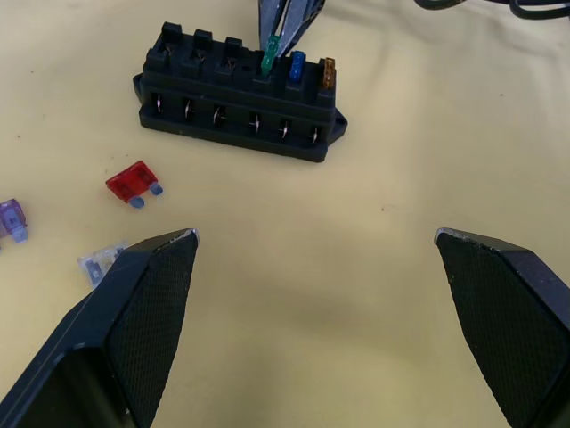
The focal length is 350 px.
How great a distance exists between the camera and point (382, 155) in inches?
7.82

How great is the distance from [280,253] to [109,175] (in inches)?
3.68

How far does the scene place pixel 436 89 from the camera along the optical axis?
23.6 centimetres

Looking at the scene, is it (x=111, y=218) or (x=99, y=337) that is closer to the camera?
(x=99, y=337)

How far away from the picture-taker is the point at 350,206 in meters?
0.18

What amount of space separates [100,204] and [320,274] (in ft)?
0.35

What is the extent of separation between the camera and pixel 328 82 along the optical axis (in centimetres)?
17.4

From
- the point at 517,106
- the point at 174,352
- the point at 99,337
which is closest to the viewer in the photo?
the point at 99,337

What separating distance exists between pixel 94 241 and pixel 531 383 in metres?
0.16

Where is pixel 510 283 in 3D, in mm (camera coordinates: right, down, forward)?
(46, 15, 70)

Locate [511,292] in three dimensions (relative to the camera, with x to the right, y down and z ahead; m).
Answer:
(0.046, 0.016, 0.069)

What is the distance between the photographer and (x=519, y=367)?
0.07 meters

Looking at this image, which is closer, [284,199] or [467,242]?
[467,242]

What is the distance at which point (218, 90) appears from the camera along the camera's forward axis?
17.1 cm

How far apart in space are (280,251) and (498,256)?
0.10 meters

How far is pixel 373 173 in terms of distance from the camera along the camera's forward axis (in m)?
0.19

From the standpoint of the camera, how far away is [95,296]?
2.47 inches

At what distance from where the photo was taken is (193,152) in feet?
0.62

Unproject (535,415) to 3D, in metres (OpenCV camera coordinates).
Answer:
(0.046, 0.038, 0.063)

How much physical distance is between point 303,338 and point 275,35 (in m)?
0.14

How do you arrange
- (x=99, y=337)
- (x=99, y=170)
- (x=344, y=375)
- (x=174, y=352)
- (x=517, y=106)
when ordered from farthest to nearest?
(x=517, y=106) → (x=99, y=170) → (x=344, y=375) → (x=174, y=352) → (x=99, y=337)

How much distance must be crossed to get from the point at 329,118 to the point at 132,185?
0.10 m

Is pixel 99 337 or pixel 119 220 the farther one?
pixel 119 220
